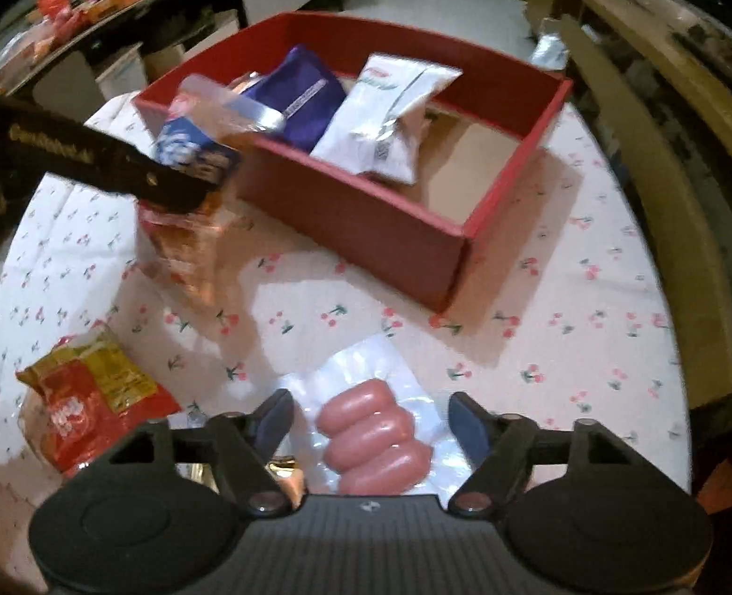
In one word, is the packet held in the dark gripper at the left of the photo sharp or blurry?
Blurry
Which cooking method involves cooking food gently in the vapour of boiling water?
Steaming
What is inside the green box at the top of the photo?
The box is red rather than green, and it holds several wrapped packets.
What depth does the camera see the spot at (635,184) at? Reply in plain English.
I'd say 10.2 inches.
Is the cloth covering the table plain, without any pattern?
No, it is patterned.
